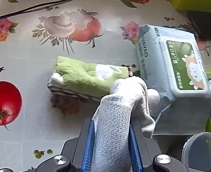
<question>Looking at this photo, would you say the pale grey knitted sock near (121, 116) is nearer to the camera than the desk near (37, 61)? Return JSON.</question>
<answer>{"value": true}</answer>
<question>Looking at this photo, would you say point (60, 165) is nearer to the camera than point (131, 49)? Return JSON.</question>
<answer>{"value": true}</answer>
<question>Looking at this photo, would you say point (203, 158) is nearer to the camera than point (201, 26)? Return JSON.</question>
<answer>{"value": true}</answer>
<question>Looking at this photo, would you say point (112, 99) is nearer to the camera than point (75, 92)? Return JSON.</question>
<answer>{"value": true}</answer>
